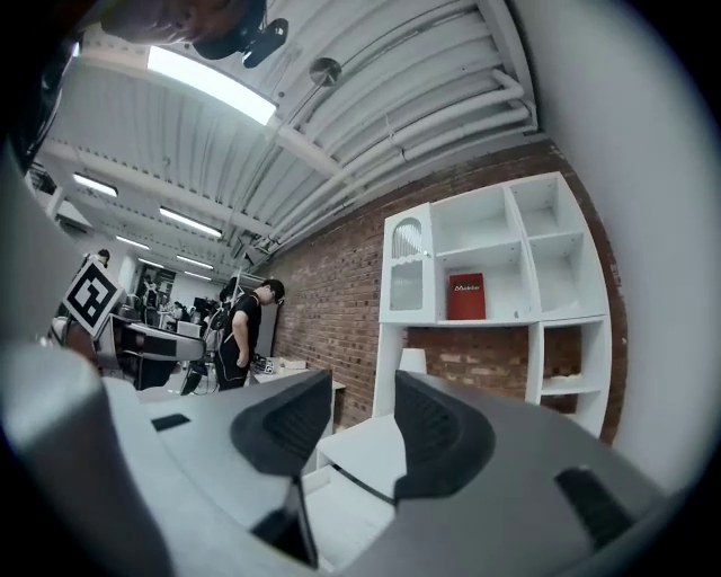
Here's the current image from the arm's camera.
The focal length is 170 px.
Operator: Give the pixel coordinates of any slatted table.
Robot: not visible
Operator: Please compute the straight-line distance between the spot at pixel (367, 366) and the spot at pixel (350, 159). Give it in meters. Leave out the unit.
Robot: 2.07
Operator: At which pixel can you see a desk, and how far away, in meters?
Robot: (362, 441), 0.55 m
